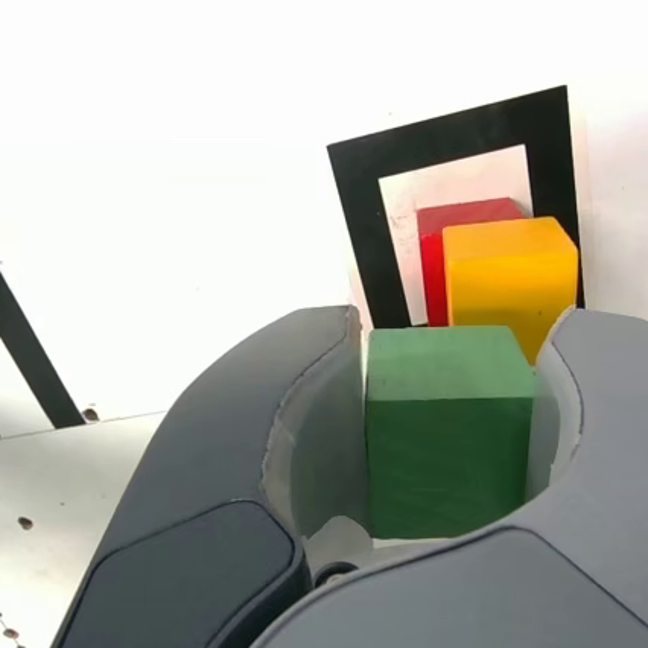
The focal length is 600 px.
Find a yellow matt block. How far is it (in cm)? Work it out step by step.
Position in the image: (510, 270)
Endpoints: (448, 296), (576, 287)
Size in the image = sqrt((576 - 448)^2 + (296 - 287)^2) = 128 px
Physical size: about 3.9 cm
Distance = focal length * physical size / size in the image = 600 * 3.9 / 128 = 18.3 cm
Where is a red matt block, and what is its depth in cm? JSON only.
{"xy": [479, 212], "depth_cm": 24.5}
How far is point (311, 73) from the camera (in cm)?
23.5
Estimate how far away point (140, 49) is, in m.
0.235
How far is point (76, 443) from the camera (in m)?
0.333
